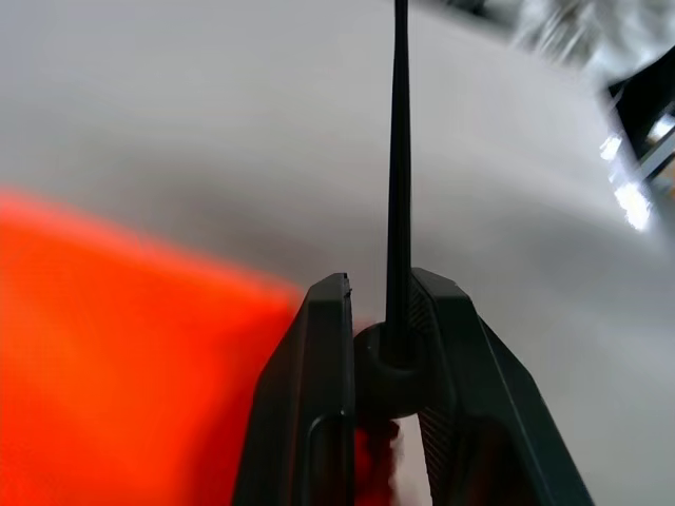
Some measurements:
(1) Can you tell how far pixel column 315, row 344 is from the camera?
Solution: Pixel column 315, row 344 sits about 67 mm away.
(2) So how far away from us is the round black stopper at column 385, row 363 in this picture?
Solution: About 80 mm.
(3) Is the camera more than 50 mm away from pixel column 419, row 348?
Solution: yes
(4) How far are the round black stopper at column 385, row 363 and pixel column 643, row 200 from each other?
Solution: I'd say 345 mm.
